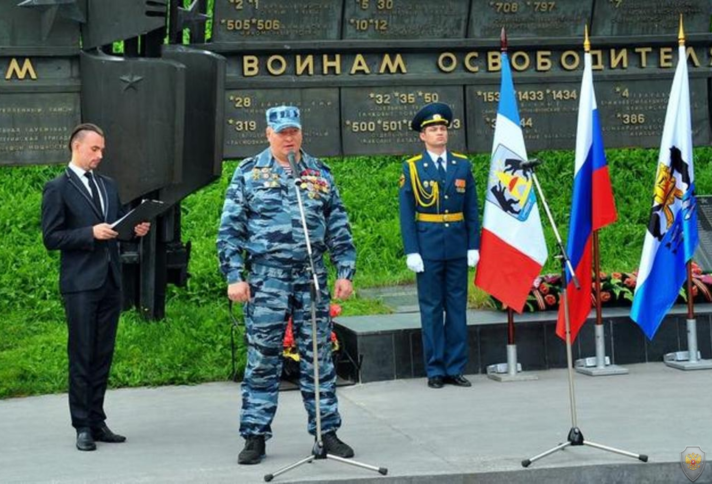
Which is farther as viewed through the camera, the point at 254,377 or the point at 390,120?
the point at 390,120

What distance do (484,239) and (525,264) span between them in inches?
13.2

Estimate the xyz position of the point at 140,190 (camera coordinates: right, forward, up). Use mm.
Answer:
(-1538, 9586, 365)

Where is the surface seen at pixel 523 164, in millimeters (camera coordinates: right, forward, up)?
(920, 7375, 423)

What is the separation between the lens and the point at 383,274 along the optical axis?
1366 cm

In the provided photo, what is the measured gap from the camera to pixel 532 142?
10352mm

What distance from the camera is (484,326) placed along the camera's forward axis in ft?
31.8

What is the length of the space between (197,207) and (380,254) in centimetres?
226

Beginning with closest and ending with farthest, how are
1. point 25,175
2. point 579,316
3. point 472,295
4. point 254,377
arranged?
point 254,377 < point 579,316 < point 472,295 < point 25,175

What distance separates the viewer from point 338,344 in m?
9.59

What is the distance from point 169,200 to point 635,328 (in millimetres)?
3585

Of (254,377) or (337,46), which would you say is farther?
(337,46)

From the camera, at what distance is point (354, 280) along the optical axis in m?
13.3

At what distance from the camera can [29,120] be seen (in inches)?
374

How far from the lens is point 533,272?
9359 mm

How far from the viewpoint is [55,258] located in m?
13.6

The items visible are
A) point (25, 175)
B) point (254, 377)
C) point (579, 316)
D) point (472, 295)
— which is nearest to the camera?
point (254, 377)

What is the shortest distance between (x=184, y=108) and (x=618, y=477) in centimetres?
453

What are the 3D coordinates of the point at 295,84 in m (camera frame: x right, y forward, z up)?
(-0.44, 9.91, 1.16)

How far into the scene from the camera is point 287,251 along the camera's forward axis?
6.68m

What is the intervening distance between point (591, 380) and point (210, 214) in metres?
6.63

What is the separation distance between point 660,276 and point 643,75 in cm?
180

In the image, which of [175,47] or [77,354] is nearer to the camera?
[77,354]
